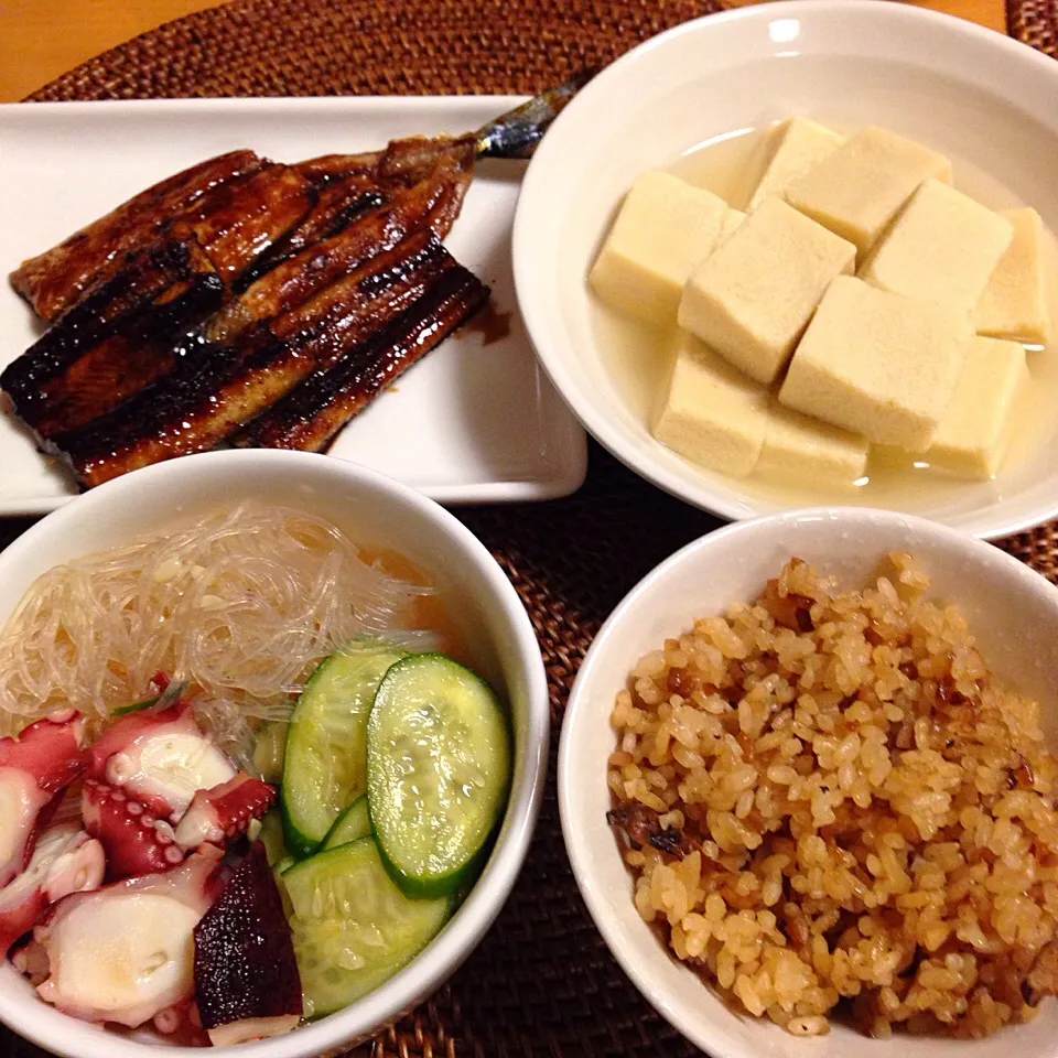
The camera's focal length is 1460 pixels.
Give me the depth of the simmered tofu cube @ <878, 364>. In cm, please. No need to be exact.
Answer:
32 centimetres.
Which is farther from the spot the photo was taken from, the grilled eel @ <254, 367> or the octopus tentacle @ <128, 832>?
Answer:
The grilled eel.
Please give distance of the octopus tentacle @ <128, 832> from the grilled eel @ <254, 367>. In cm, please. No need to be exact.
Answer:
13 centimetres.
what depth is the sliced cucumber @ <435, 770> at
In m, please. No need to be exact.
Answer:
0.25 metres.
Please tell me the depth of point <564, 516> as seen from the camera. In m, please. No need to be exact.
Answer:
0.33 metres.
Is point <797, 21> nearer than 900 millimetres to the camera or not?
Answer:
Yes.
